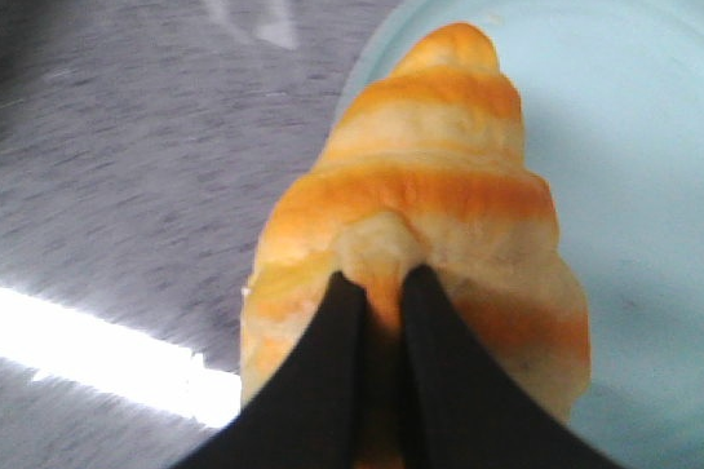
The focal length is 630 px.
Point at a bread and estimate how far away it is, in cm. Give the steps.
Position in the image: (417, 180)
Opposite edges: (243, 309), (553, 207)
Span in the image = √((553 − 243)² + (309 − 207)²) = 326 px
Physical span ≈ 6.4 cm
Depth = focal length × physical span ÷ span in the image = 630 × 6.4 ÷ 326 = 12.4 cm
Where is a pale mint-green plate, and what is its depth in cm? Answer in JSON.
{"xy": [656, 79], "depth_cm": 26.7}
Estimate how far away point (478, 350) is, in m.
0.085
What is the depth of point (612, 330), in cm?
24.7
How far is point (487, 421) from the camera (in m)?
0.069
